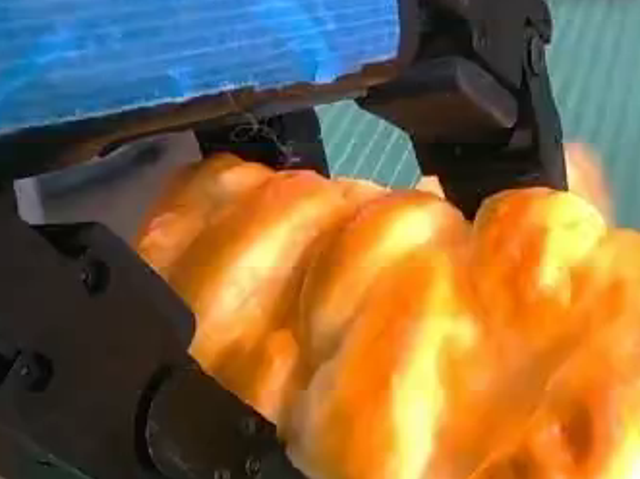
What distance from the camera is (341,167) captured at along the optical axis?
1.186ft

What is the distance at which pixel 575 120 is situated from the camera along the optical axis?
13.81 inches

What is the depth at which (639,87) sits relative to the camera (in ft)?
1.180

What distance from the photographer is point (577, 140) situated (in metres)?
0.341

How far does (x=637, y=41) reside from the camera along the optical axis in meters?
0.388
